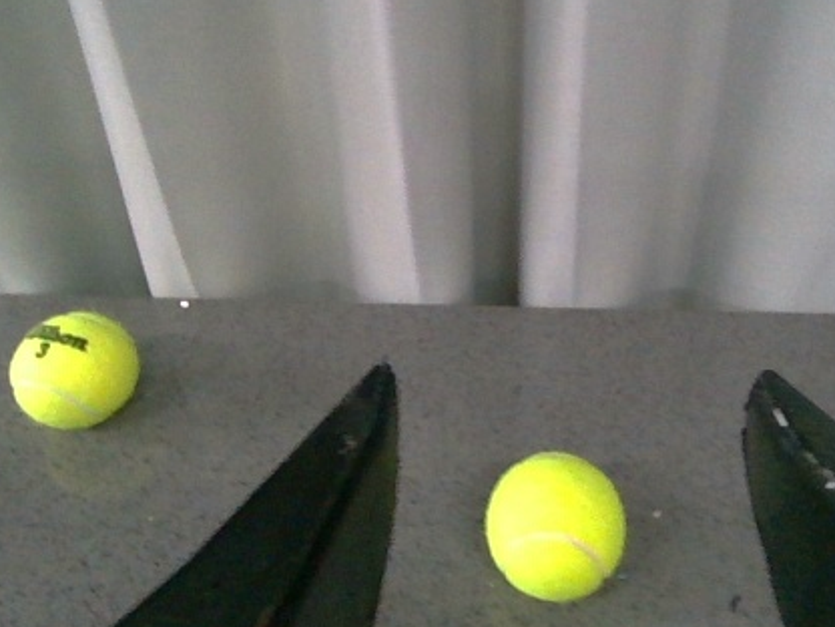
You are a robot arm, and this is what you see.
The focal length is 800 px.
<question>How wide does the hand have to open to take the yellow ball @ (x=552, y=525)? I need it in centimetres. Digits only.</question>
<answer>7</answer>
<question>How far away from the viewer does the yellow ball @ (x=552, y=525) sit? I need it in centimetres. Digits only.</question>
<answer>36</answer>
